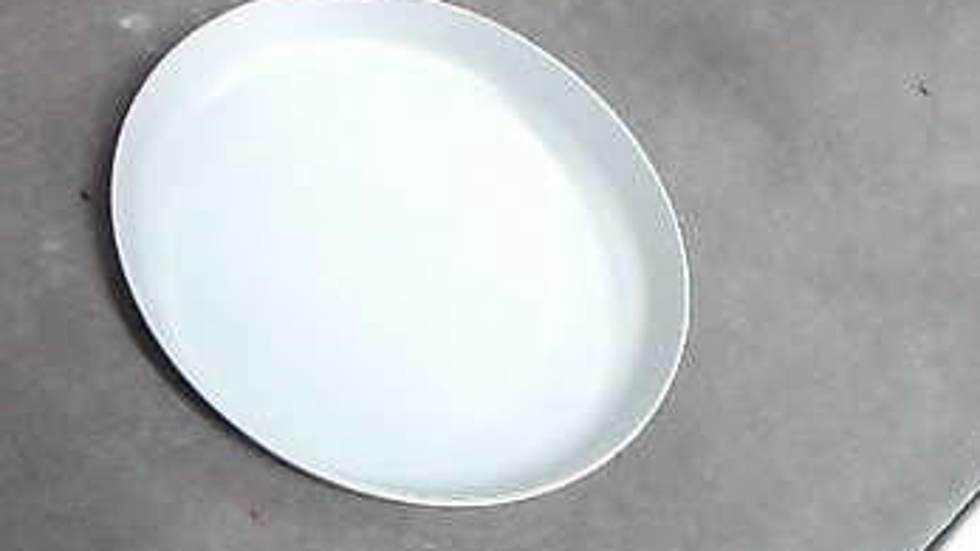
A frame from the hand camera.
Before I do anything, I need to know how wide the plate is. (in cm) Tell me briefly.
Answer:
About 19.0 cm, judging by the image.
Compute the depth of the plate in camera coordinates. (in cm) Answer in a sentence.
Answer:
I'd estimate 41.7 cm.
